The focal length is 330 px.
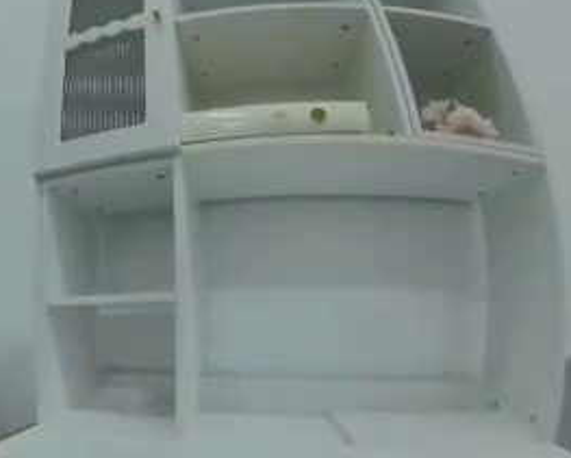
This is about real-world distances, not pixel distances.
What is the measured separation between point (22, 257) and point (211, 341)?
0.588 metres

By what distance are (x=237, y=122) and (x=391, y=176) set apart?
1.099 feet

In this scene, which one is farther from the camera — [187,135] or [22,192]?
[22,192]

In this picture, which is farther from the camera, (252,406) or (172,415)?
(252,406)

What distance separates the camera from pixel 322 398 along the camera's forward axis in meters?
0.704

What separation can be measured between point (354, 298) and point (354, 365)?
0.149m

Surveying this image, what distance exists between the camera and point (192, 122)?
1.925 feet

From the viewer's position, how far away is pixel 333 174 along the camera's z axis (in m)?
0.725

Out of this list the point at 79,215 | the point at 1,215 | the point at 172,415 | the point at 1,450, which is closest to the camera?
the point at 1,450

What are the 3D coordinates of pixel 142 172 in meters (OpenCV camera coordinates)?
(-0.247, -0.114, 0.580)

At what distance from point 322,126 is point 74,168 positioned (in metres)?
0.437

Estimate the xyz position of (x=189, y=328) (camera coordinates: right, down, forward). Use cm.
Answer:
(-14.9, 15.9, 50.9)

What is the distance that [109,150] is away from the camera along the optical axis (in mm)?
549

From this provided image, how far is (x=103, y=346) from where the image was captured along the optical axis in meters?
0.676

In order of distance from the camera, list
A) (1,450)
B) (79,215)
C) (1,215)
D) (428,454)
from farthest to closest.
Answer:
(1,215), (79,215), (428,454), (1,450)

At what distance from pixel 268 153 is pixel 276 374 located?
0.461 meters

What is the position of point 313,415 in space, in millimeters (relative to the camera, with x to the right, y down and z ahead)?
(86, 390, 672)

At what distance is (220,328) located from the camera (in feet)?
2.392

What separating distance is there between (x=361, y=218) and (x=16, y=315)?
93.7cm

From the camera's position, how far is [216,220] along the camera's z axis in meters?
0.798

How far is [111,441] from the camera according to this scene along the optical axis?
0.399m

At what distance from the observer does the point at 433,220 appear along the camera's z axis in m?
0.856
